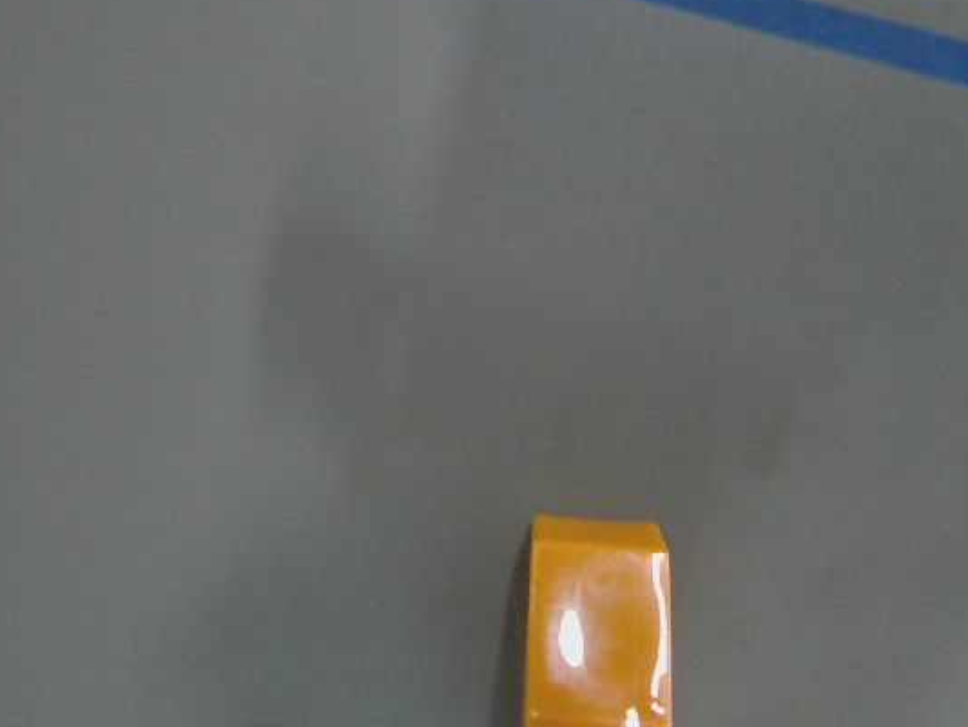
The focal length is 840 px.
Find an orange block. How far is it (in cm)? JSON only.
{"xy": [599, 586], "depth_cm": 16.8}
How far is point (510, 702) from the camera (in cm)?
19.2
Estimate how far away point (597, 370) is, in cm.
18.4
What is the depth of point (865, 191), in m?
0.177
